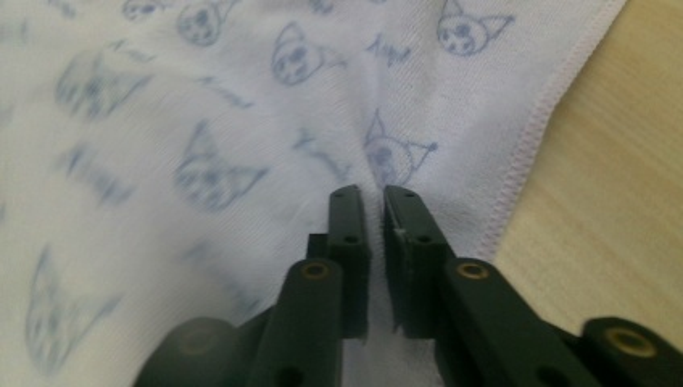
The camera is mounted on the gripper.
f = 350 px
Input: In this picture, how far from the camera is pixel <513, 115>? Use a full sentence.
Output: Measured from the camera, pixel <513, 115> is 9.8 centimetres away.
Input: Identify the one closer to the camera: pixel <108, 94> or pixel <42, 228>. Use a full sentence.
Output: Of pixel <42, 228> and pixel <108, 94>, the one nearer the lens is pixel <42, 228>.
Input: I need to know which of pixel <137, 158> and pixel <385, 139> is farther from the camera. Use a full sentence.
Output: When pixel <137, 158> and pixel <385, 139> are compared by camera distance, the farther is pixel <137, 158>.
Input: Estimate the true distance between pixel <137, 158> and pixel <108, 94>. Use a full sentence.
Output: A straight line from pixel <137, 158> to pixel <108, 94> would be 4.8 centimetres long.
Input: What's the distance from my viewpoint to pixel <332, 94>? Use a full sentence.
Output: From where the picture was taken, pixel <332, 94> is about 12.9 centimetres away.
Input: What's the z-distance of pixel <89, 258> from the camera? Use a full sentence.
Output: Pixel <89, 258> has a depth from the camera of 12.0 centimetres.
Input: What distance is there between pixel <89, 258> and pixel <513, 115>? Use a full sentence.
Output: A straight line from pixel <89, 258> to pixel <513, 115> would be 14.5 centimetres long.
